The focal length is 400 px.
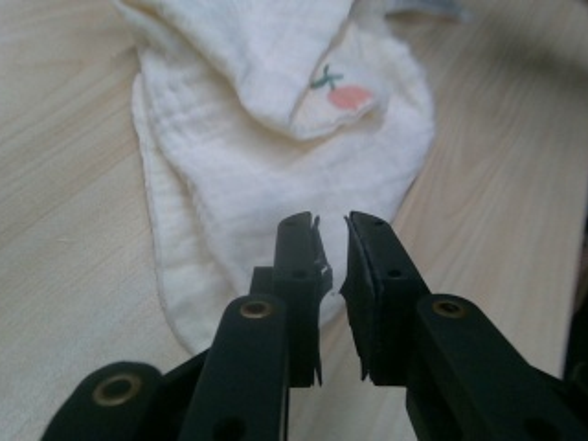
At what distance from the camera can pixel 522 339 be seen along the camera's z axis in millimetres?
166

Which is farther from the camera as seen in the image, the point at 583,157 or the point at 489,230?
the point at 583,157

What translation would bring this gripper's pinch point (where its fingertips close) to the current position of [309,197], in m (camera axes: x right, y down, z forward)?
(-0.003, -0.016, 0.046)

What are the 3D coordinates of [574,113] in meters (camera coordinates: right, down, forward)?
(0.197, -0.076, 0.280)

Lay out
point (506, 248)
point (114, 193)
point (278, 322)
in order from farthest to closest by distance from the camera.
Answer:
point (506, 248) > point (114, 193) > point (278, 322)

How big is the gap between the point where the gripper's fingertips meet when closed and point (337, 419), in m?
0.059

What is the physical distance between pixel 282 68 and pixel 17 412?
15.9cm

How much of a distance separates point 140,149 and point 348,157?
8.7 centimetres

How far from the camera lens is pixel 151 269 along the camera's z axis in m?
0.129

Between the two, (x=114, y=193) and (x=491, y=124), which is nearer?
(x=114, y=193)

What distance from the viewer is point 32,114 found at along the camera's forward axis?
0.147 m

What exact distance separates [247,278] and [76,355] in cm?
5.4

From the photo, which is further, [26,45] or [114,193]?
[26,45]

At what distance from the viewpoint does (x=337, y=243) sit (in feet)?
0.489

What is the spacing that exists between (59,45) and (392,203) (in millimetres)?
159

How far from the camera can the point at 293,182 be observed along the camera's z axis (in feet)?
0.528

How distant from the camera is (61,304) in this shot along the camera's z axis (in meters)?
0.119

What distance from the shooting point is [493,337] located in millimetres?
62

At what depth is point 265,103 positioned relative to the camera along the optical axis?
16.5cm

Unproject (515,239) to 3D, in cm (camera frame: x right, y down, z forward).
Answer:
(10.9, 0.9, 19.5)

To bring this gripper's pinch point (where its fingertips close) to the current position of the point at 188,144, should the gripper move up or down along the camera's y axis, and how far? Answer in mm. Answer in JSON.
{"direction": "up", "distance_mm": 36}

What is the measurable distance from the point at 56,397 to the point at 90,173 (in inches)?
2.95

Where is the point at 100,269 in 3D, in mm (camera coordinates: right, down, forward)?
(-63, 16, 128)

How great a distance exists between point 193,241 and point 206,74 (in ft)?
0.280

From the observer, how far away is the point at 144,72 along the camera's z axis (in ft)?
0.558

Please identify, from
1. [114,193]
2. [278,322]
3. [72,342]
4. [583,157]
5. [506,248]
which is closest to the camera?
[278,322]

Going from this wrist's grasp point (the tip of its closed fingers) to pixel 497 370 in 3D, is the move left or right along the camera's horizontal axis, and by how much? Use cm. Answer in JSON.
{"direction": "right", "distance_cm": 1.9}
